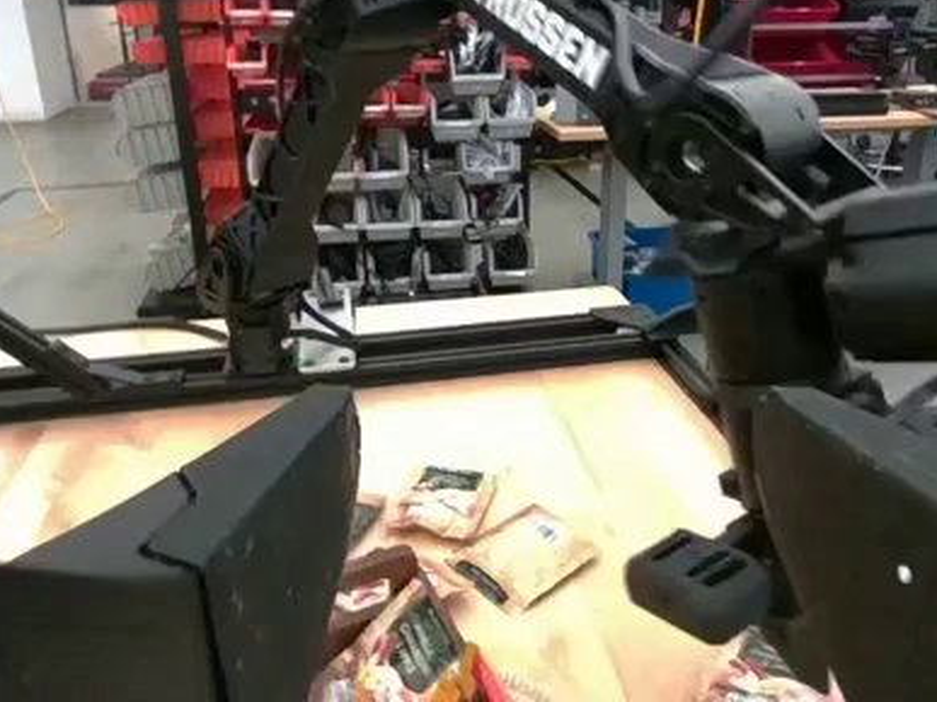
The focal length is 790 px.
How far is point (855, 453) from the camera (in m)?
0.080
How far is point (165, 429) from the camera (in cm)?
63.2
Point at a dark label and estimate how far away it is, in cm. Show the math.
Position in the image: (424, 652)
Edge pixels: (391, 665), (447, 631)
Span in the image = √((447 - 391)² + (665 - 631)²) = 66 px
Physical span ≈ 3.0 cm
Depth = focal length · physical span / span in the image = 790 · 3.0 / 66 = 35.9 cm
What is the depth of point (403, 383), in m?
0.700
